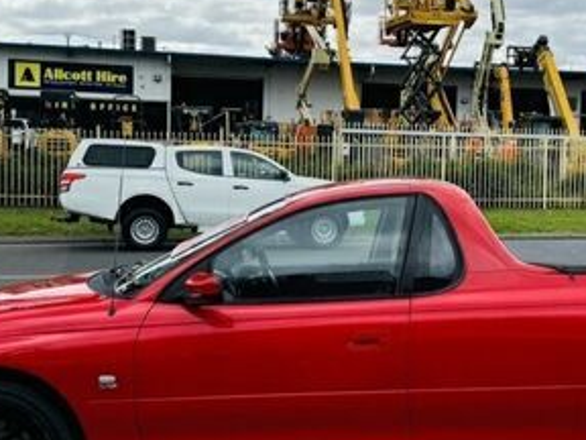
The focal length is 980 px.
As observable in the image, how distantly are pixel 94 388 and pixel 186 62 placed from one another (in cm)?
4476

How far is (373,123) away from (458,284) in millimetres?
32304

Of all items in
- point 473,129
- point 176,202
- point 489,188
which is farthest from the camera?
point 473,129

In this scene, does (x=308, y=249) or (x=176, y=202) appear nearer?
(x=308, y=249)

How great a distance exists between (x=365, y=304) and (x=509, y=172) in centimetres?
1978

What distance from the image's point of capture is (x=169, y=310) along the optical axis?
4231 millimetres

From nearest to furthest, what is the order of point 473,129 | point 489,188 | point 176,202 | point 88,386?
point 88,386
point 176,202
point 489,188
point 473,129

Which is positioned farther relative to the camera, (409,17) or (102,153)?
(409,17)

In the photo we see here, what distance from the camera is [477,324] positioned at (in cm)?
416

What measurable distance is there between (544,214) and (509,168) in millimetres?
2197

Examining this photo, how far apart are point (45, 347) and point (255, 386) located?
881mm

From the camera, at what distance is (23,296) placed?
15.4 ft

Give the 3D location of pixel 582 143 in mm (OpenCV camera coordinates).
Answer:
(7113, -1872, 23688)

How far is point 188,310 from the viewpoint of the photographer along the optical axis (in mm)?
4218

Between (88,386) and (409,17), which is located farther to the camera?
(409,17)

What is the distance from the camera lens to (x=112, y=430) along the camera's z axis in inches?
166

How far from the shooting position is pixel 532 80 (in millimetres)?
50823

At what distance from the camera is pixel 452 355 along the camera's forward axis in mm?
4157

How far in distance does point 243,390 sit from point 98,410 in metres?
0.61

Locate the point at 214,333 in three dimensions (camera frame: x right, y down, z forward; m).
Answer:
(-0.33, 0.47, 4.18)

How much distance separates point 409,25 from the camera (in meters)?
32.0

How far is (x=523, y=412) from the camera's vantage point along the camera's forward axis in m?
4.22

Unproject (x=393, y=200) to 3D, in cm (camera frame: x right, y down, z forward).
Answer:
(45, -9, 439)
